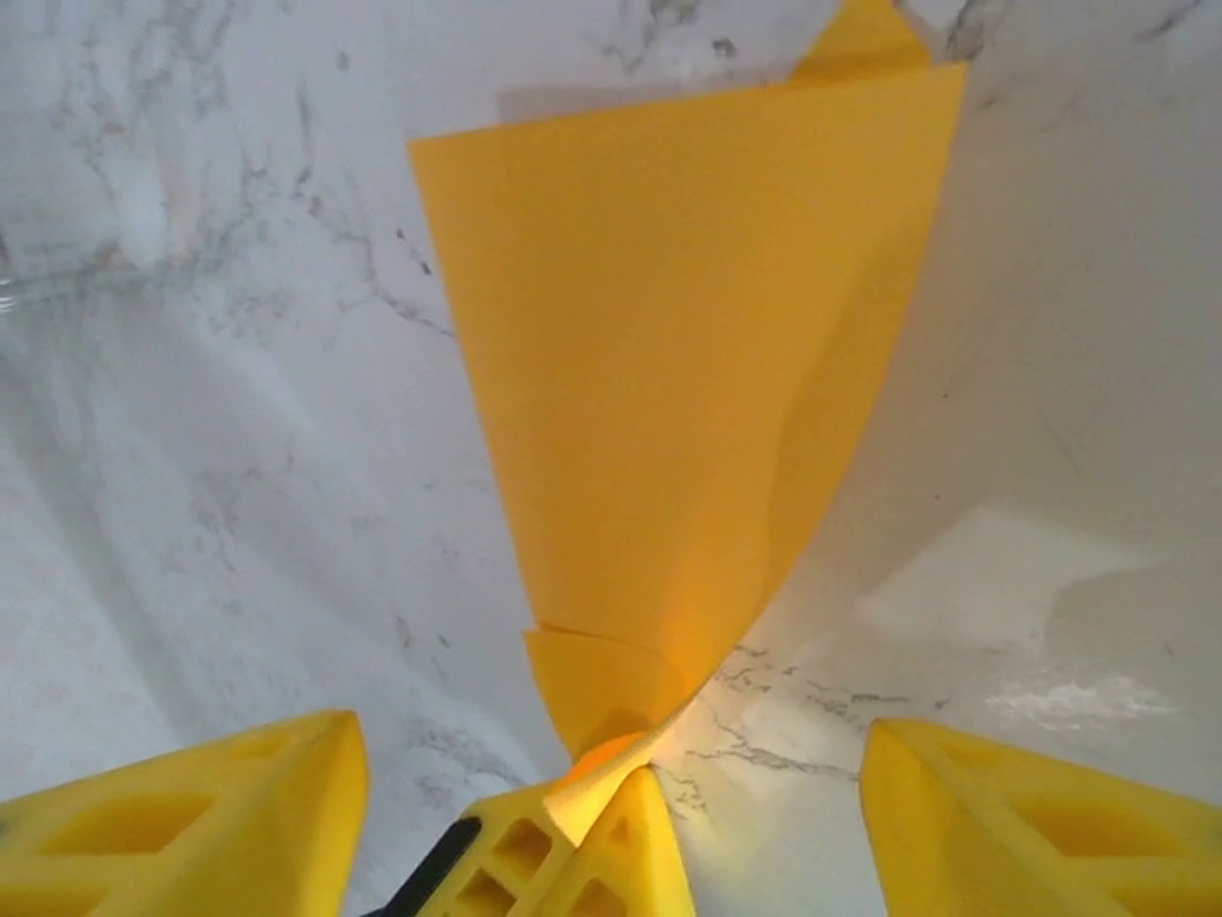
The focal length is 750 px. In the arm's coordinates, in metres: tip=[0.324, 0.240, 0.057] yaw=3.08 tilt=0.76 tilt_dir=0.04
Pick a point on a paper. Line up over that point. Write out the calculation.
Paper: at (680, 277)
Going straight down, the gripper lands at: (809, 589)
Gap right in the image ≈ -0.025 m
Gap up in the image ≈ 0.048 m
Image right, in the arm's axes = (cos(yaw), sin(yaw)) = (cos(3.08), sin(3.08)) = (-0.998, 0.062)
Image up, in the arm's axes = (-sin(yaw), cos(yaw)) = (-0.062, -0.998)
Move = gap right * image right + gap up * image up = -0.025 * (-0.998, 0.062) + 0.048 * (-0.062, -0.998) = (0.022, -0.049) m
Target = tip + move = (0.324, 0.240) + (0.022, -0.049) = (0.346, 0.191) m
Distance to move = sqrt(0.022^2 + (-0.049)^2) = 0.054 m
Lined up to begin with (within 0.02 m)? 0.054 >= 0.02, so no
